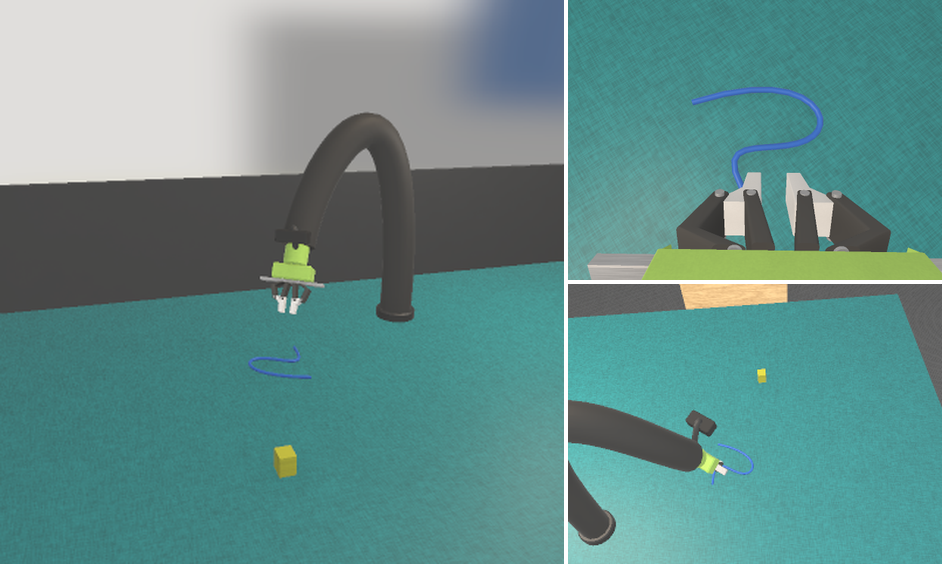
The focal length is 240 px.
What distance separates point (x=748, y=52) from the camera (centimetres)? around 25.8 centimetres
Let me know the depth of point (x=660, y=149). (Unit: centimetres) around 23.9 centimetres
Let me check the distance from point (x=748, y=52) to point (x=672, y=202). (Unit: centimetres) around 17.5 centimetres
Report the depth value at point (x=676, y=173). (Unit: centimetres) around 23.4 centimetres
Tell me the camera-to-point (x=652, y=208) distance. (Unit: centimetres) around 22.8 centimetres
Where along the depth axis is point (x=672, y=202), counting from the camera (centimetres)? around 22.9 centimetres
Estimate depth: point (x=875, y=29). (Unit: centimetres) around 26.1 centimetres
